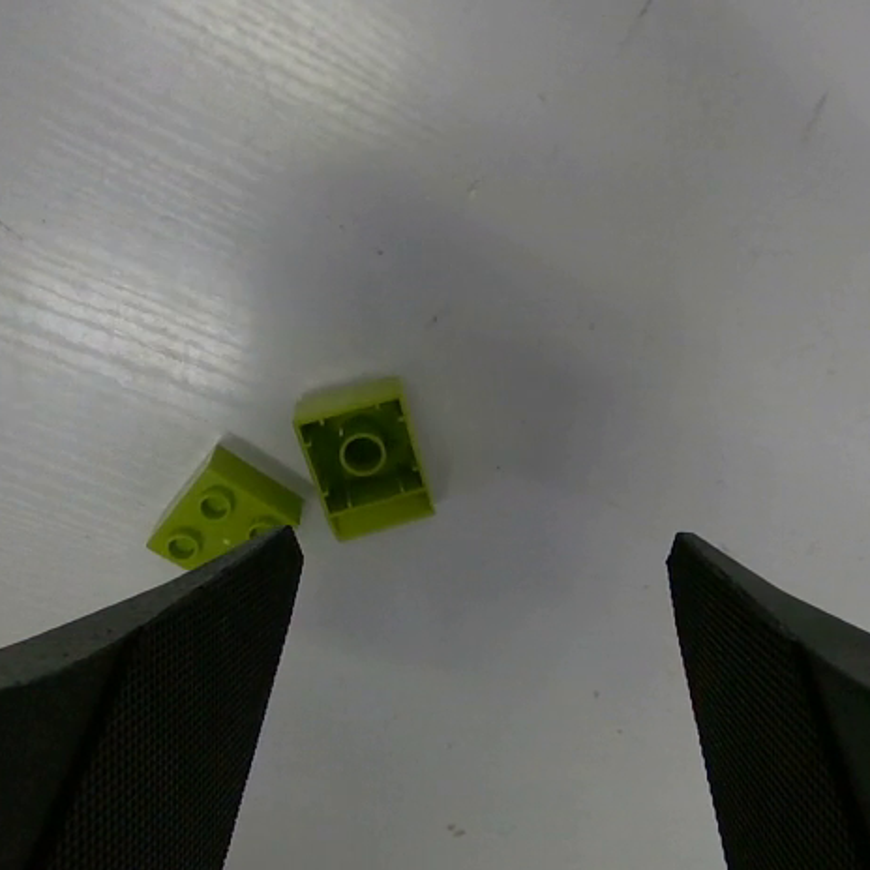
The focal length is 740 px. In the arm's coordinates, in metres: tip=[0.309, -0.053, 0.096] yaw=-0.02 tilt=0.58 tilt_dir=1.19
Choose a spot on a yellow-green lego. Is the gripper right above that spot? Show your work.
Yellow-green lego: pixel (231, 501)
Where the gripper would land: (428, 416)
Gap right in the picture ≈ -0.059 m
Gap up in the picture ≈ -0.017 m
Picture right, in the arm's axes = (cos(yaw), sin(yaw)) = (cos(-0.02), sin(-0.02)) = (1.000, -0.020)
Picture up, in the arm's axes = (-sin(yaw), cos(yaw)) = (0.020, 1.000)
Move = gap right × picture right + gap up × picture up = -0.059 × (1.000, -0.020) + (-0.017) × (0.020, 1.000) = (-0.059, -0.016) m
Goal = tip + move = (0.309, -0.053) + (-0.059, -0.016) = (0.250, -0.069) m
Distance to move = √((-0.059)² + (-0.016)²) = 0.061 m
Lined up (within 0.02 m)? 0.061 ≥ 0.02, so no
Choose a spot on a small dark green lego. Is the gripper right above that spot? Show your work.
Small dark green lego: pixel (355, 432)
Where the gripper would land: (428, 416)
Gap right in the picture ≈ -0.023 m
Gap up in the picture ≈ 0.003 m
Picture right, in the arm's axes = (cos(yaw), sin(yaw)) = (cos(-0.02), sin(-0.02)) = (1.000, -0.020)
Picture up, in the arm's axes = (-sin(yaw), cos(yaw)) = (0.020, 1.000)
Move = gap right × picture right + gap up × picture up = -0.023 × (1.000, -0.020) + 0.003 × (0.020, 1.000) = (-0.023, 0.003) m
Goal = tip + move = (0.309, -0.053) + (-0.023, 0.003) = (0.286, -0.050) m
Distance to move = √((-0.023)² + 0.003²) = 0.023 m
Lined up (within 0.02 m)? 0.023 ≥ 0.02, so no
